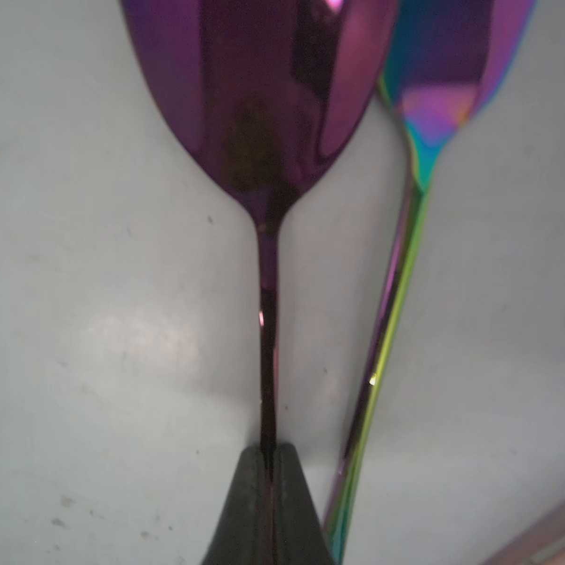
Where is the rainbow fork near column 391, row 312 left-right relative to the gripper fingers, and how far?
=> 27 millimetres to the right
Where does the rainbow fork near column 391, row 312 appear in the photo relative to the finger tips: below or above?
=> above
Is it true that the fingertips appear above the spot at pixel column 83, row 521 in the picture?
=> yes
